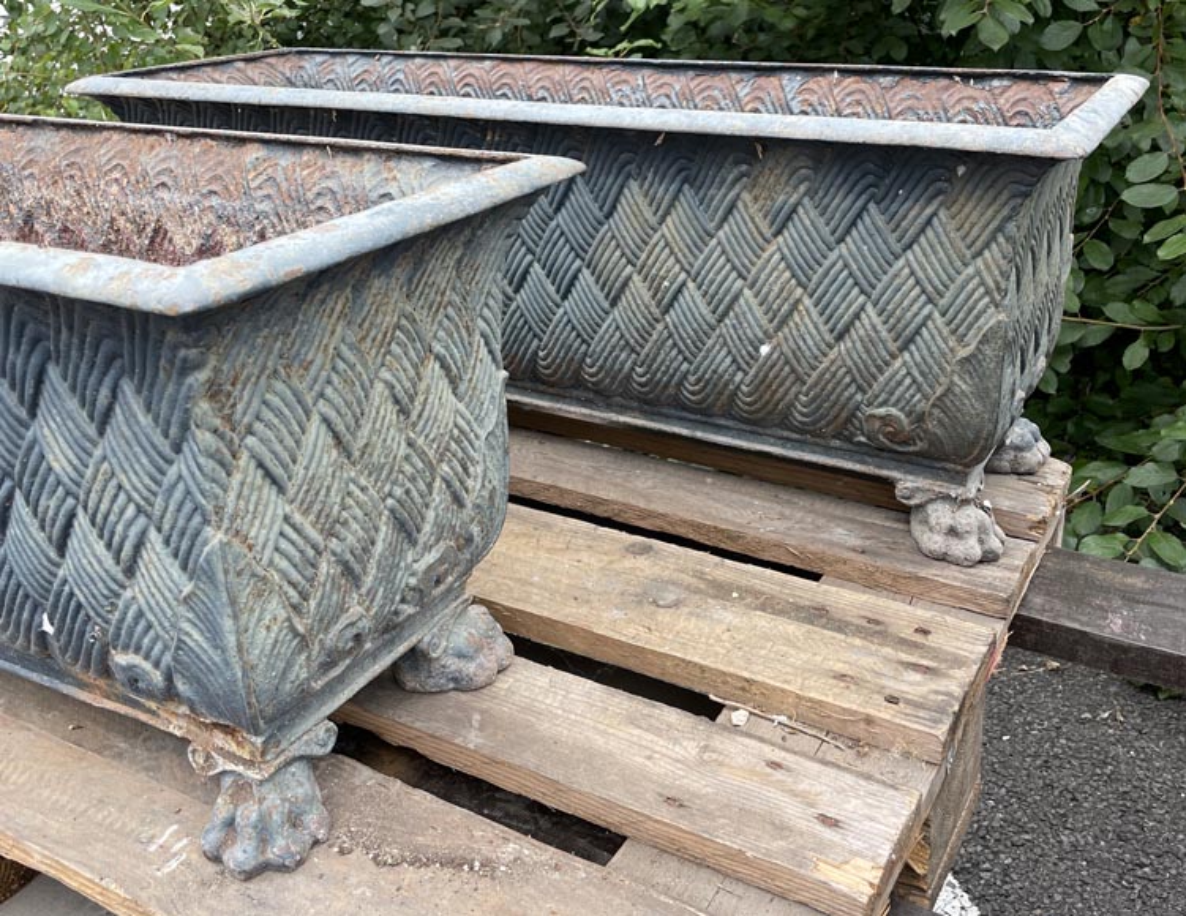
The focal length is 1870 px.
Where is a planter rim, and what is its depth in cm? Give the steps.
Pixel: (659, 119)
Opposite edges: (67, 87), (1117, 119)
Size in pixels = √((1117 − 67)² + (119 − 87)²) = 1050 px
Actual size ≈ 85.0 cm
Distance from the camera = focal length × actual size / size in pixels = 1870 × 85.0 / 1050 = 151.4 cm
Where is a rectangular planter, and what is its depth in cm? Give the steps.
Pixel: (743, 240)
Opposite edges: (79, 82), (1058, 319)
Size in pixels = √((1058 − 79)² + (319 − 82)²) = 1007 px
Actual size ≈ 86.0 cm
Distance from the camera = focal length × actual size / size in pixels = 1870 × 86.0 / 1007 = 159.7 cm
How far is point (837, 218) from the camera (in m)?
1.532
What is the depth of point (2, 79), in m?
2.301
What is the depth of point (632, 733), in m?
1.389
